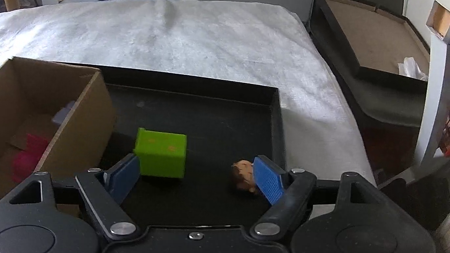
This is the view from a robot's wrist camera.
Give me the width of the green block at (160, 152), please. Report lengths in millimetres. About 46 millimetres
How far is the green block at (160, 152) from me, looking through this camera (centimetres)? About 21.0 centimetres
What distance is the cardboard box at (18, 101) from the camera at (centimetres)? About 25.2 centimetres
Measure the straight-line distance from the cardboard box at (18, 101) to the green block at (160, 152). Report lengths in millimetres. About 205 millimetres
